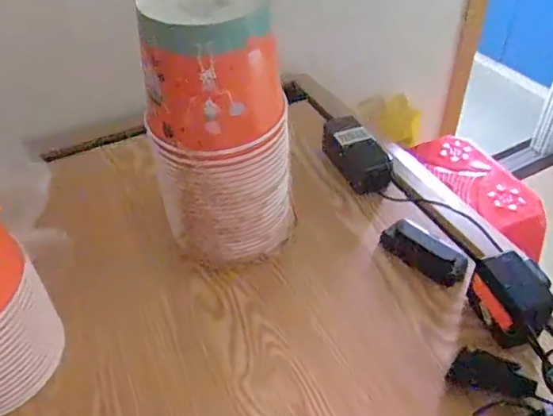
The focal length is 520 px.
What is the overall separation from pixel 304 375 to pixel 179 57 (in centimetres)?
34.7

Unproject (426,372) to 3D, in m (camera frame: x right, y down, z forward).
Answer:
(0.157, 0.171, 0.545)

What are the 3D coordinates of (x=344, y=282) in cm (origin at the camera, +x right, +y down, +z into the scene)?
(8.4, 9.2, 64.7)

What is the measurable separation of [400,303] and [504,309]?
113 mm

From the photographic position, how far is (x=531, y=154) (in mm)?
2143

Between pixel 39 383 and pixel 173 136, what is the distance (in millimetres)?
293

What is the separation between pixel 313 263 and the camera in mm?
669

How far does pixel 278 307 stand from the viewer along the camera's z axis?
0.62m

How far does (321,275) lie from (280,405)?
0.587ft

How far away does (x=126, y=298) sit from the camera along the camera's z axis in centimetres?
65.3

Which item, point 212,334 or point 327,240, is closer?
point 212,334

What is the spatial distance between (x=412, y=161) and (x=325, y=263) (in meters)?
0.27

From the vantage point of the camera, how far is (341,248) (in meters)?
0.69

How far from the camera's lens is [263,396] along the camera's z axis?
1.760ft

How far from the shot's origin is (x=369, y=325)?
602 mm

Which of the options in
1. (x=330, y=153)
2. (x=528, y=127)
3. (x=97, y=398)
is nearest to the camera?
(x=97, y=398)

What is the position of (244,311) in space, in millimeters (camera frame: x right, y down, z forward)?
(-37, 121, 610)

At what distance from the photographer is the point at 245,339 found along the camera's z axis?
0.58 metres

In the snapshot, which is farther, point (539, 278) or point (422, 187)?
point (422, 187)

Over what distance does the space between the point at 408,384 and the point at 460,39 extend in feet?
3.63

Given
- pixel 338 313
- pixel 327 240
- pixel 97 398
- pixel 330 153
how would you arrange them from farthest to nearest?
pixel 330 153 → pixel 327 240 → pixel 338 313 → pixel 97 398

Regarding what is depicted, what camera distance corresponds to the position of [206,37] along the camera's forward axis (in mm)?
479

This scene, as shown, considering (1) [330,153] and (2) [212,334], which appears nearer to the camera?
(2) [212,334]
